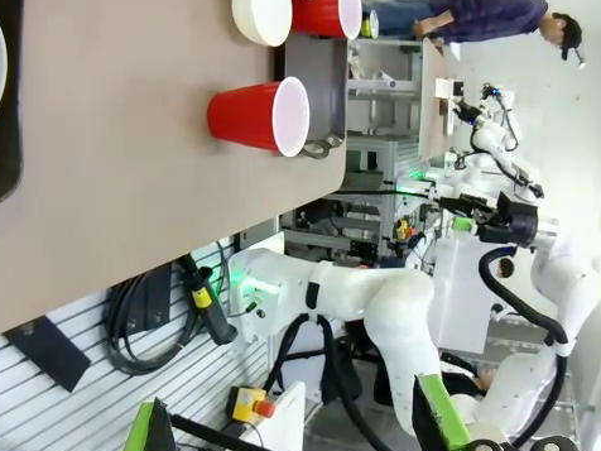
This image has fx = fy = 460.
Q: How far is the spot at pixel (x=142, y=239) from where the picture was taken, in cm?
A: 53.5
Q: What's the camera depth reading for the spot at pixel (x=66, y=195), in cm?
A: 41.8
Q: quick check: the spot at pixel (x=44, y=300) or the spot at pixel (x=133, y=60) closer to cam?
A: spot at pixel (x=44, y=300)
